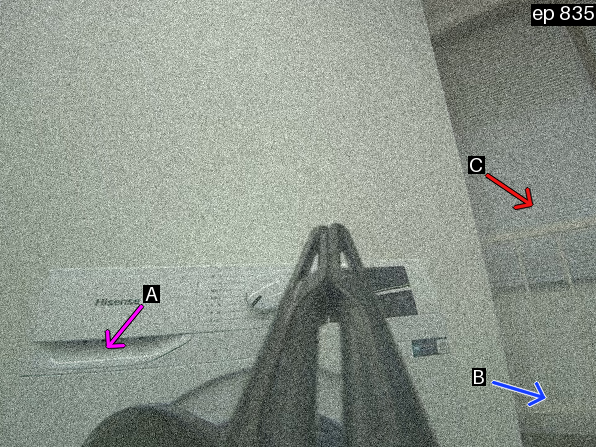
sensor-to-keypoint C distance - 1.73 metres
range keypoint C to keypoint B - 1.09 metres
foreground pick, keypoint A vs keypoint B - Keypoint A
